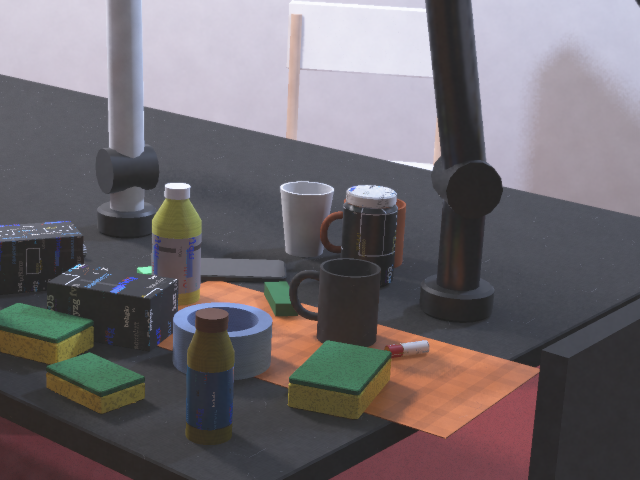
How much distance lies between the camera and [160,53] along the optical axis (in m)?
4.453

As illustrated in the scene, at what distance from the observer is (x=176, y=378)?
1315mm

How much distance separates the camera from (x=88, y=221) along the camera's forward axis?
1.847 meters

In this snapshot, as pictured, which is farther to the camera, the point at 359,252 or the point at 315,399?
the point at 359,252

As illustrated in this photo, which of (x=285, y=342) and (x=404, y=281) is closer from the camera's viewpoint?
(x=285, y=342)

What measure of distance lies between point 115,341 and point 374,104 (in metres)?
3.110

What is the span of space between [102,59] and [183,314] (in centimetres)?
326.7

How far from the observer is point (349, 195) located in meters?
1.598

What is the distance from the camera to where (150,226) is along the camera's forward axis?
1788mm

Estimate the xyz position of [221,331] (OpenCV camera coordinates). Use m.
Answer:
(-0.089, 0.083, 1.150)

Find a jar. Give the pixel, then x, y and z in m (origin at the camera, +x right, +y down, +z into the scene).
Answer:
[371,227], at (0.064, -0.016, 1.589)

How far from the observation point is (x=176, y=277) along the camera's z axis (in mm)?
1511

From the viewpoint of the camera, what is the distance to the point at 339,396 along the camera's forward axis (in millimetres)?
1233

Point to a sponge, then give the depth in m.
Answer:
[95, 383], 1.232 m

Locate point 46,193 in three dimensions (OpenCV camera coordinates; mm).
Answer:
(-426, -72, 1983)

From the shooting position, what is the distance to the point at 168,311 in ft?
4.634

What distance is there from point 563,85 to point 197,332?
3359mm

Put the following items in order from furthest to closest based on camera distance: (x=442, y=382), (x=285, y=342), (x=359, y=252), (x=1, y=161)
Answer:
(x=1, y=161) > (x=359, y=252) > (x=285, y=342) > (x=442, y=382)

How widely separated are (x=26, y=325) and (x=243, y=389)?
0.247m
